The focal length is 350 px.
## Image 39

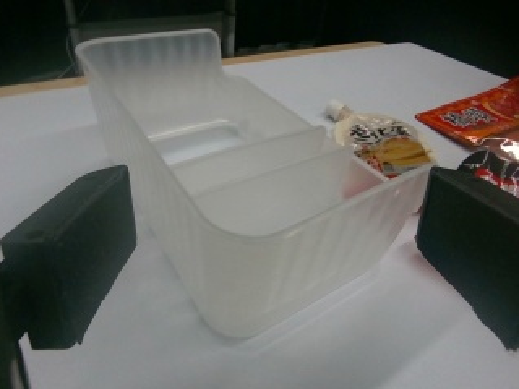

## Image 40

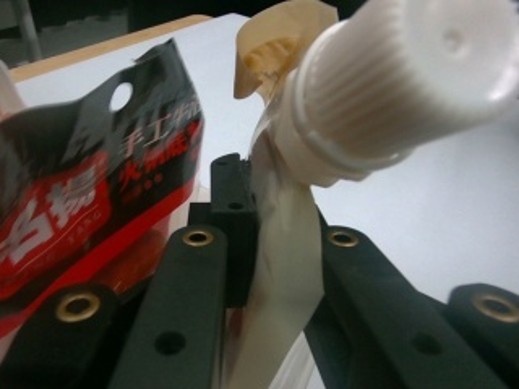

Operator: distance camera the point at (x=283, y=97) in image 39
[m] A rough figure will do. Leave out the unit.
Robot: 0.43
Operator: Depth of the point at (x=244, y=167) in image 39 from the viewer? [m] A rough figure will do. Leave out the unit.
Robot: 0.23
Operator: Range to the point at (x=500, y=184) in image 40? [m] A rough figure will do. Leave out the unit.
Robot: 0.35
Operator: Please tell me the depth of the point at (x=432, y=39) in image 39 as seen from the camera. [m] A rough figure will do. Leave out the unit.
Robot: 1.13
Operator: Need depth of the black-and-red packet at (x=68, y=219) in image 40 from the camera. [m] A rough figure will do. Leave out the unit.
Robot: 0.10
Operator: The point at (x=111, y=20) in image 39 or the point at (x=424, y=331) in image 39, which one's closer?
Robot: point at (x=424, y=331) in image 39
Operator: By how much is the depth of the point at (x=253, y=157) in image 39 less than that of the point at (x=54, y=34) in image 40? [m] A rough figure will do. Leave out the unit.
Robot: 1.82
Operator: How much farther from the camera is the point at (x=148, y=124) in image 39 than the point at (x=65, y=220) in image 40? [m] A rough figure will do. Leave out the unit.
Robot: 0.23
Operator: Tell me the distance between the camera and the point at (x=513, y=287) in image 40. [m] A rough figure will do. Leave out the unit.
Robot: 0.25
